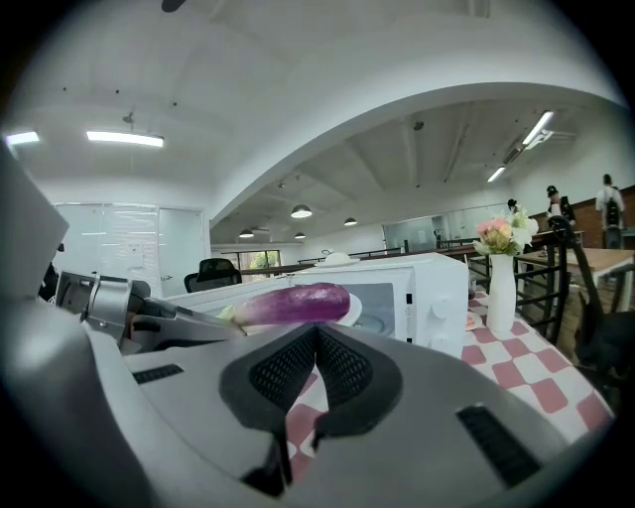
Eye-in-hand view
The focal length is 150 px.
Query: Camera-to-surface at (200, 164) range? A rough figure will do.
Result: 2318 mm
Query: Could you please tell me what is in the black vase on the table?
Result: The vase is white; it holds flowers.
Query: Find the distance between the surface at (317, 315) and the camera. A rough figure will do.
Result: 132 mm
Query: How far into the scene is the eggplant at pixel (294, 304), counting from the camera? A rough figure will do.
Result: 134 mm
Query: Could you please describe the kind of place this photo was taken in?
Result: It is a large indoor room with white walls, ceiling lights, tables and chairs.
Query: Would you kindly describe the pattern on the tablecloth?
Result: The tablecloth has a checkered pattern of white and reddish-pink squares.
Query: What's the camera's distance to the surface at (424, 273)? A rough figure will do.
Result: 242 mm
